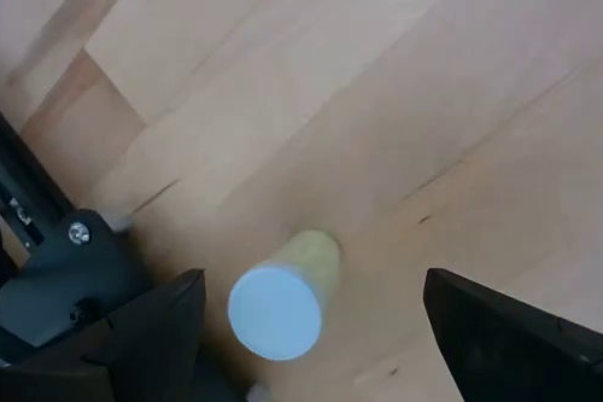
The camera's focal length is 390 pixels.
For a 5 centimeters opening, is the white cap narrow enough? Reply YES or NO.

YES

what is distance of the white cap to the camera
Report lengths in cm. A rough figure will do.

Approximately 10 centimeters

